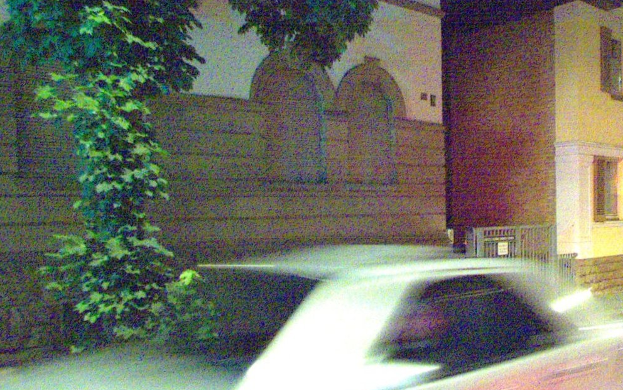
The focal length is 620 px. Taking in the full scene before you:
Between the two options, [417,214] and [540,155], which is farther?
[540,155]

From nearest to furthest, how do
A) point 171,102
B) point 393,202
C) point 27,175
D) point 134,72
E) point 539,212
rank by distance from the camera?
point 134,72, point 27,175, point 171,102, point 393,202, point 539,212

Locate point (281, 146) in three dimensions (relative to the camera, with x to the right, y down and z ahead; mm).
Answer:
(-433, -684, 9415)

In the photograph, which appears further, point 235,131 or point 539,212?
point 539,212

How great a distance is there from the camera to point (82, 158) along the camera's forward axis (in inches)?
192

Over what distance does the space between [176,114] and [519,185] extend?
1030 centimetres

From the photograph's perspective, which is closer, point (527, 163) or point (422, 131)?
point (422, 131)

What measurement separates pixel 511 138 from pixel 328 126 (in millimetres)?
7811

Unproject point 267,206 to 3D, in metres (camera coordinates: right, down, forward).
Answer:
(-0.63, 0.16, 9.07)

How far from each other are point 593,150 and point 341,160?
311 inches

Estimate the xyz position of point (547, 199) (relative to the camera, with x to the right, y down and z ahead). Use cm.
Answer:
(582, 10, 1506)

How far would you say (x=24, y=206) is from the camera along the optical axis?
7.13m

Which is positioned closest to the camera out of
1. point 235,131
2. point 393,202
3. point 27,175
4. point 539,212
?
point 27,175

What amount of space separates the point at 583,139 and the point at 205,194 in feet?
32.1

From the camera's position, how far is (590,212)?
14.5 metres

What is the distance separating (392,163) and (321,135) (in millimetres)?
1612

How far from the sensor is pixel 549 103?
592 inches

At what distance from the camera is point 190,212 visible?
8309mm

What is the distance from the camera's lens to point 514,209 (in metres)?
15.8

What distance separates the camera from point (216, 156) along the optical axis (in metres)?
8.59

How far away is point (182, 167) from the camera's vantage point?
27.2 ft

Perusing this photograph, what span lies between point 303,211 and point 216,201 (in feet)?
4.79

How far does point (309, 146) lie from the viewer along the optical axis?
9749mm
